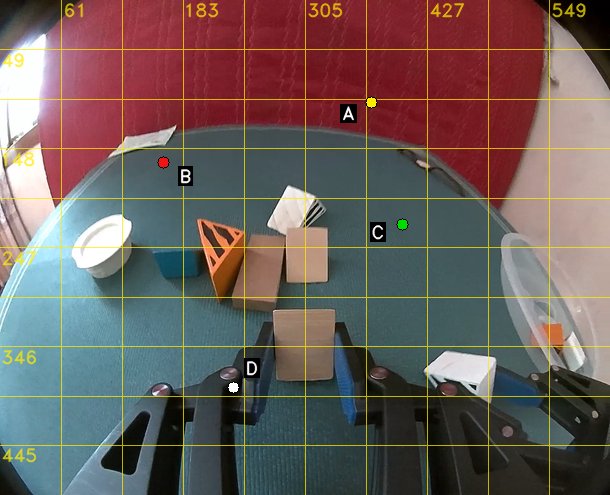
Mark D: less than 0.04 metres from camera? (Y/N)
N
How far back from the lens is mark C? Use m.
0.233
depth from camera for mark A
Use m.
0.444
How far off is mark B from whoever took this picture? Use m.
0.290
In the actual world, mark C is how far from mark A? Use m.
0.411
